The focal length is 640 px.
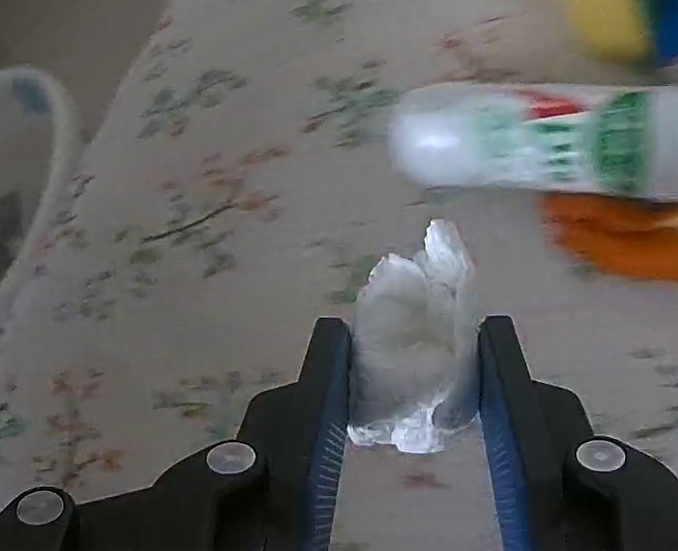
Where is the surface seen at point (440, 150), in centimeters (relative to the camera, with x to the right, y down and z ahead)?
(3.2, -3.9, 19.7)

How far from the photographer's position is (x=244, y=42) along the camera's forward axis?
284 millimetres

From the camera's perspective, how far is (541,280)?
7.90 inches

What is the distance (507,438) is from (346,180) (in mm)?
164

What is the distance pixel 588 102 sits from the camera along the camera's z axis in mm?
175

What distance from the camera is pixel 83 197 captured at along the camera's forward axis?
28.9cm

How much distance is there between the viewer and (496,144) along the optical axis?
18.5 cm

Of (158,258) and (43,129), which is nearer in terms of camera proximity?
(158,258)

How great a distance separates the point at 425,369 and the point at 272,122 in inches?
6.70

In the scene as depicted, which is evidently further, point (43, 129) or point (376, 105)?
point (43, 129)

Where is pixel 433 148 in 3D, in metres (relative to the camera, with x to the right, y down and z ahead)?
(0.030, -0.040, 0.198)

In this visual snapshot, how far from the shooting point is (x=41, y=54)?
906 mm

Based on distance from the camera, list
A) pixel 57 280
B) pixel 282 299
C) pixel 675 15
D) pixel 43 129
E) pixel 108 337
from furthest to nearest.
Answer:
pixel 43 129 > pixel 57 280 > pixel 108 337 > pixel 282 299 > pixel 675 15

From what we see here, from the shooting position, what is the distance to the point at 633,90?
173 mm

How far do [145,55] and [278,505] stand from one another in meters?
0.287

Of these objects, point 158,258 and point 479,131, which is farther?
point 158,258

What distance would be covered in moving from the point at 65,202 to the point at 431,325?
0.233 meters

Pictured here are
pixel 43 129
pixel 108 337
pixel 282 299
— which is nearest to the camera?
pixel 282 299

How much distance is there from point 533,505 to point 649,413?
0.124 meters

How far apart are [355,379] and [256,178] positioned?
149 millimetres

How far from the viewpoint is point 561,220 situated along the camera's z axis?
189mm

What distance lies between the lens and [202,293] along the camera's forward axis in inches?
9.74

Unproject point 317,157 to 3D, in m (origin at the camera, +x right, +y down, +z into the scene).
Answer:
(-0.009, -0.046, 0.248)
